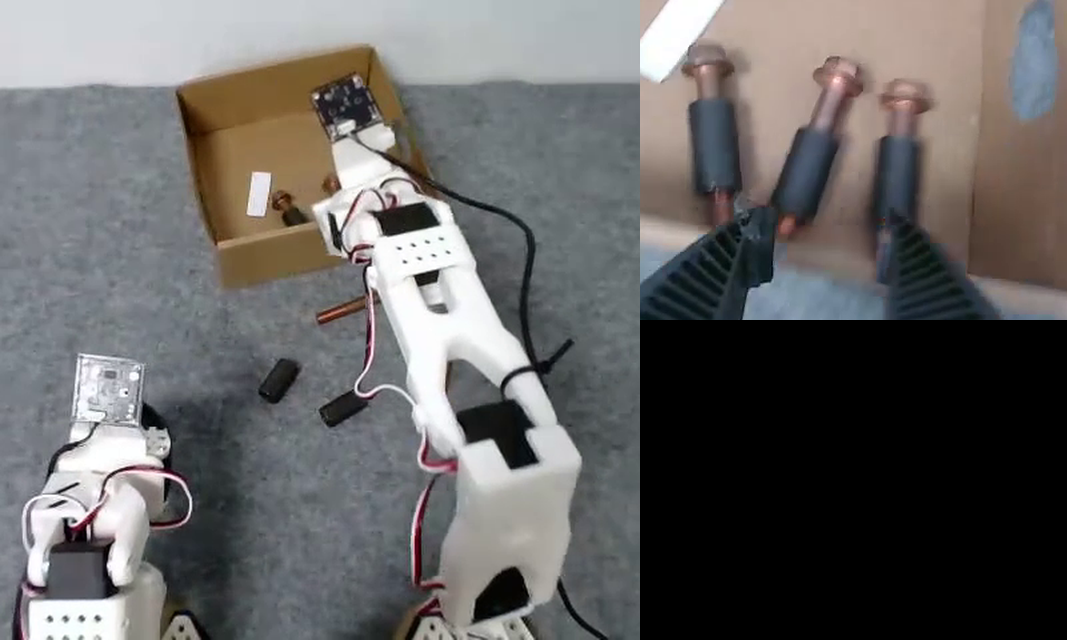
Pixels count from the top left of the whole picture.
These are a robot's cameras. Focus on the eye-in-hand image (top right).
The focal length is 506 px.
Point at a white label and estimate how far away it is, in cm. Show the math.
Position in the image: (677, 25)
Opposite edges: (657, 13), (695, 41)
Span in the image = sqrt((695 - 657)^2 + (41 - 13)^2) = 47 px
Real span ≈ 2.0 cm
Distance from the camera = focal length * real span / span in the image = 506 * 2.0 / 47 = 21.5 cm
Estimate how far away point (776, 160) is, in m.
0.206
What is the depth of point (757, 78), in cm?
21.3
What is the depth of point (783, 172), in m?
0.198
